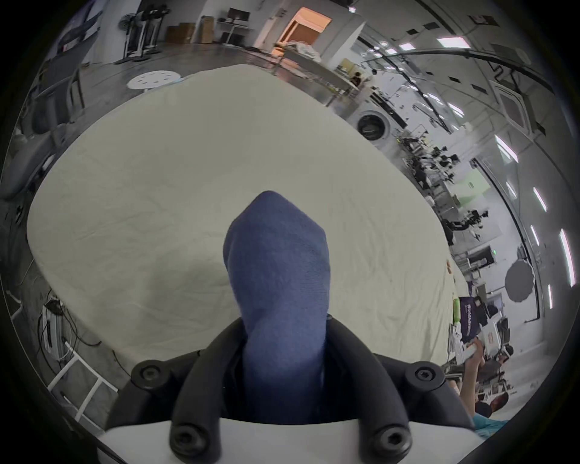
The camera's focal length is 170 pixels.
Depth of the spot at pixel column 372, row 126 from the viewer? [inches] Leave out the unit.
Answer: 66
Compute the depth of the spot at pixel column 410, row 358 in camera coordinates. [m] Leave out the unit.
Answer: 0.35
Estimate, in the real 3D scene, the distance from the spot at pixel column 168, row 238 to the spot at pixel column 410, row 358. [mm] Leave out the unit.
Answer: 689
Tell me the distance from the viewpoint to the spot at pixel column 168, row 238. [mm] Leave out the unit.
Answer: 197
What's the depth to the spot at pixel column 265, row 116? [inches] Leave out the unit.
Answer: 17
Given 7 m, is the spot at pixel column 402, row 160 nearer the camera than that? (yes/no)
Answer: yes
